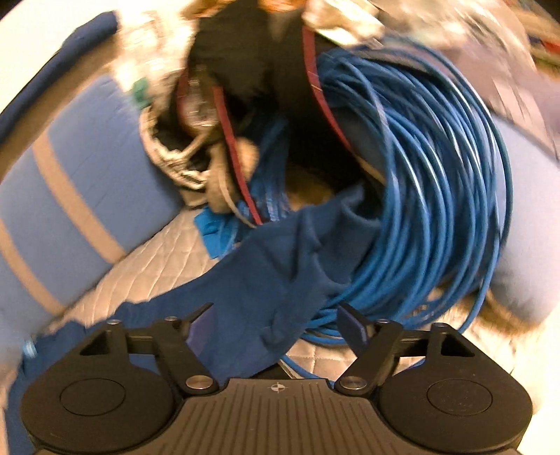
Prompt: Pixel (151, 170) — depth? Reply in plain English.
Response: The estimated depth of pixel (151, 170) from the camera is 42.3 cm.

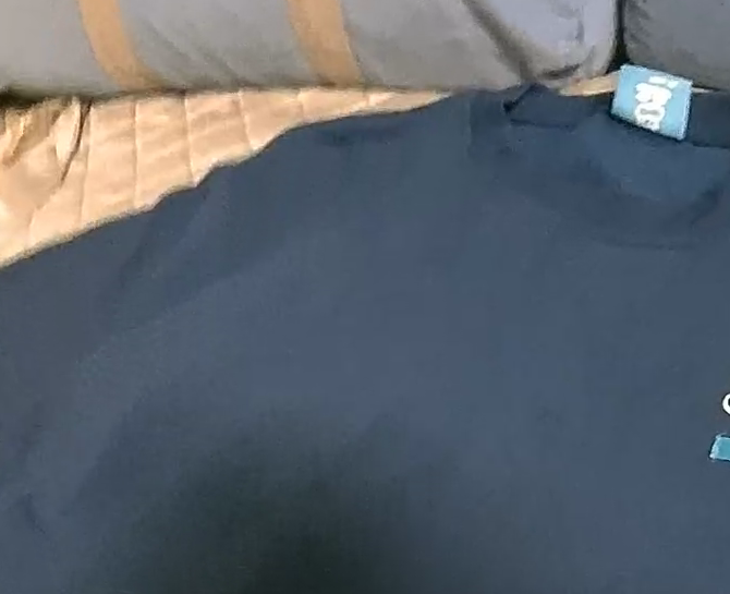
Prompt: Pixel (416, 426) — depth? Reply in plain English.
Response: The estimated depth of pixel (416, 426) from the camera is 31.1 cm.

